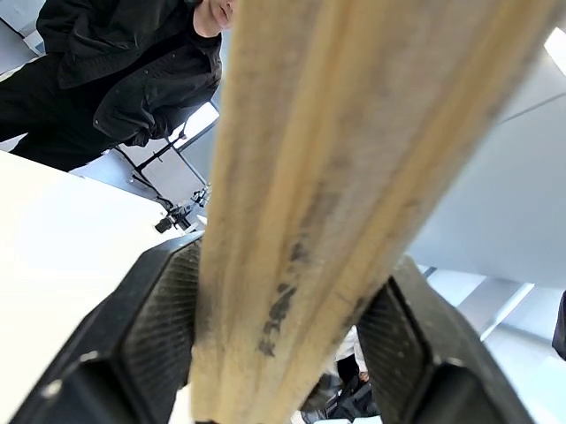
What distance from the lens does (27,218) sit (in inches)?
18.68

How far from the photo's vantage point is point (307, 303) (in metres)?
0.07

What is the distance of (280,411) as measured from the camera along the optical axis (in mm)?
94

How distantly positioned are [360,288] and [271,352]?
0.108ft

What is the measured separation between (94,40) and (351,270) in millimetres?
1129

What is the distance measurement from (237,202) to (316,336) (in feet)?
0.14

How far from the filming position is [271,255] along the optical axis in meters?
0.06

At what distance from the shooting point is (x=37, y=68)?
84.2 cm

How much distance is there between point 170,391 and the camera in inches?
2.49

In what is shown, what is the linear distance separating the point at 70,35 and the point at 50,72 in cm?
13.4

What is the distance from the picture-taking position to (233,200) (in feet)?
0.20

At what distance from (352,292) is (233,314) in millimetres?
32

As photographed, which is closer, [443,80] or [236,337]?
[443,80]

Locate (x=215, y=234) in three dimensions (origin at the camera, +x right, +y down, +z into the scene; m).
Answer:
(-0.016, 0.002, 0.065)

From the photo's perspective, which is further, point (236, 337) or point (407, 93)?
point (236, 337)

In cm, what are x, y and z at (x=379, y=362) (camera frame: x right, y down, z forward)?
(2.3, 3.2, 6.3)

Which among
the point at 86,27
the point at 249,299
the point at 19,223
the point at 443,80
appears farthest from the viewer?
the point at 86,27

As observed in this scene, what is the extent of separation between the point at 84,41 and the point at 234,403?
1.12 meters

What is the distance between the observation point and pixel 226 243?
0.07 m

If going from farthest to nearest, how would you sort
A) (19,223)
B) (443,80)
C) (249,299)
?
1. (19,223)
2. (249,299)
3. (443,80)

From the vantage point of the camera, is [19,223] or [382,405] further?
[19,223]

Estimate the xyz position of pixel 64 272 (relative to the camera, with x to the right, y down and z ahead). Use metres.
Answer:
(-0.374, 0.080, 0.460)

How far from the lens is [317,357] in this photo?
79 mm
